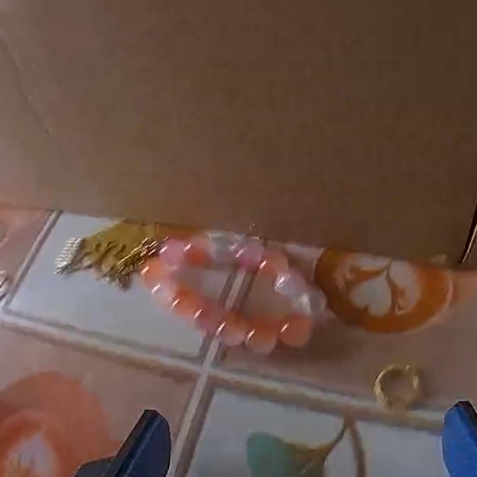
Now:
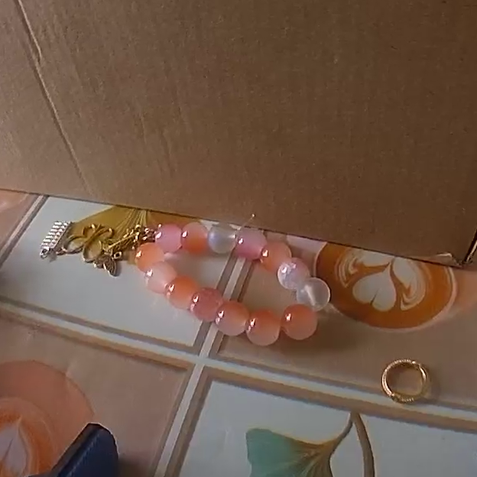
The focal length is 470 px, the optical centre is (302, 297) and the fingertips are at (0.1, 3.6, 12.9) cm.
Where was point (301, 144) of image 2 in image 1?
[286, 156]
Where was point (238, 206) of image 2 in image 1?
[237, 215]
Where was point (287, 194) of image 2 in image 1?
[280, 203]
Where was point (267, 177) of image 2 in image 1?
[260, 188]
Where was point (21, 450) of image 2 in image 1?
[45, 457]
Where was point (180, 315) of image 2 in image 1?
[184, 327]
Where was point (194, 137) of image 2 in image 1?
[185, 153]
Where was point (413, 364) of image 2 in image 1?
[406, 369]
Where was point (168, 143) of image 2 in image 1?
[162, 160]
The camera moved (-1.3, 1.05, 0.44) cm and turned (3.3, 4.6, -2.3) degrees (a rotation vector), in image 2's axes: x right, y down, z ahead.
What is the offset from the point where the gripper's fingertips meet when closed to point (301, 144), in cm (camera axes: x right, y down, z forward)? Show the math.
In image 1: (286, 156)
Lens distortion: small
Without the rotation = (286, 156) rotated by (-3.3, -4.6, 2.3) degrees = (254, 183)
Parallax in x = 254 - 301 = -47 px
Pixels from centre = 254 - 302 = -48 px
Depth = (focal length * move right - pixels from centre * move ahead) / parallax = (470 * (-1.3) - (-48) * 0.44) / (-47) = (-611 - (-21.12)) / (-47) = -589.88 / (-47) = 12.6 cm
Right of the camera: about 0.0 cm
Down from the camera: about -4.3 cm
From the fingertips = (right, down, depth) - fingertips = (0.0, -4.3, 12.6) - (0.1, 3.6, 12.9) = (-0.1, -7.9, -0.3) cm
Would closing now pinch that exact spot? no
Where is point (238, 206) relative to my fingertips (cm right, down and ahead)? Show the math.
In image 1: (237, 215)
Lens distortion: small
Without the rotation = (237, 215) rotated by (-3.3, -4.6, 2.3) degrees = (202, 238)
Parallax in x = 202 - 238 = -36 px
Pixels from centre = 202 - 302 = -100 px
Depth = (focal length * move right - pixels from centre * move ahead) / parallax = (470 * (-1.3) - (-100) * 0.44) / (-36) = (-611 - (-44)) / (-36) = -567 / (-36) = 15.8 cm
Right of the camera = (x - centre x) * depth / focal length = (238 - 302) * 15.8 / 470 = -2.2 cm
Down from the camera = (y - centre y) * depth / focal length = (206 - 297) * 15.8 / 470 = -3.1 cm
From the fingertips = (right, down, depth) - fingertips = (-2.2, -3.1, 15.8) - (0.1, 3.6, 12.9) = (-2.3, -6.7, 2.9) cm
Would closing now pinch that exact spot? no
